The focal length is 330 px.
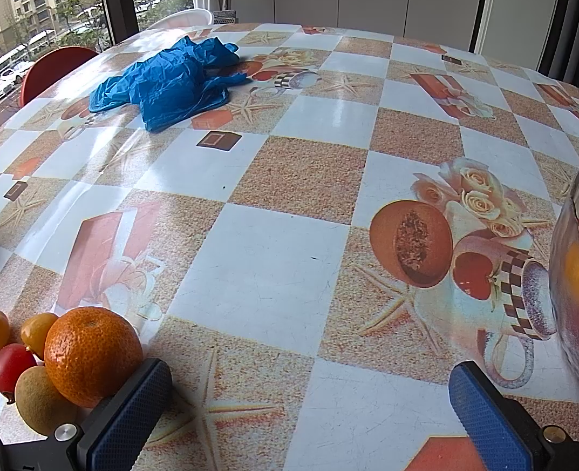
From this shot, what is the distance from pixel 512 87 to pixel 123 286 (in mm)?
414

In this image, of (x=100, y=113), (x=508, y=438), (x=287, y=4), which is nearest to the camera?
(x=508, y=438)

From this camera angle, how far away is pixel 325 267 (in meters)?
0.140

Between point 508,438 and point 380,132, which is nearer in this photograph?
point 508,438

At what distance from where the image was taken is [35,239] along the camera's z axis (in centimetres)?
16.2

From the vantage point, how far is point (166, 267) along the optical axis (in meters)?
0.143

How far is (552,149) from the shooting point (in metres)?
0.212

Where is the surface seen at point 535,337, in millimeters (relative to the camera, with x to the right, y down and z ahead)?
(107, 42, 111)

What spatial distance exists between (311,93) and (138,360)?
230 mm

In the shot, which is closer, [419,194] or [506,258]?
[506,258]

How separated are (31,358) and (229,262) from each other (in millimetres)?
100

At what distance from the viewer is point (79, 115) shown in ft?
0.889

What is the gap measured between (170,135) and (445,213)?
18.6 cm

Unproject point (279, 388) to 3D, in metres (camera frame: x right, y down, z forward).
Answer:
(-0.004, 0.053, 0.107)

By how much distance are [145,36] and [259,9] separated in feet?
3.514

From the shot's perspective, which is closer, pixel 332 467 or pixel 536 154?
pixel 332 467

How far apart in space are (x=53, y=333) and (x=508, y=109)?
36.7cm

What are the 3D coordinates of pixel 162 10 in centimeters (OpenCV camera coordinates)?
(-59.8, -105.3, 120.5)

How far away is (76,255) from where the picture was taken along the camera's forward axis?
15.1cm

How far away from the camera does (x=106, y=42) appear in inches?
40.77

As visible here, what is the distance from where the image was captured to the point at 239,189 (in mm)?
175

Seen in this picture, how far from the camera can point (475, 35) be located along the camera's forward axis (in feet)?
3.460

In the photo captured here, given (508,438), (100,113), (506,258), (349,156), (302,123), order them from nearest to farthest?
(508,438) < (506,258) < (349,156) < (302,123) < (100,113)
